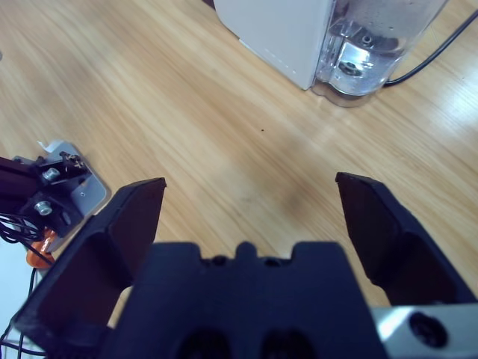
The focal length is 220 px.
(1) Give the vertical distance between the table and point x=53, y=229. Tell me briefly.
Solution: It's 2.0 cm up.
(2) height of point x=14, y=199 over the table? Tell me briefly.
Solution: It's 6.2 cm up.
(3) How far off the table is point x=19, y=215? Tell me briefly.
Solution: It's 4.8 cm up.
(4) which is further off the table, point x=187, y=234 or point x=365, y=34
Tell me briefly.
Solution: Point x=365, y=34 is higher.
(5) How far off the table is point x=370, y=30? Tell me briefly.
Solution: It's 10.4 cm up.
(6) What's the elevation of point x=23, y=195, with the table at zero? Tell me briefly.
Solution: Its height is 5.6 cm.
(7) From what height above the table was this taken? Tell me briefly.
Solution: The camera is at 26.1 cm.
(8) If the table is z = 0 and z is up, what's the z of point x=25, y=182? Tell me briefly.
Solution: It's 6.0 cm up.
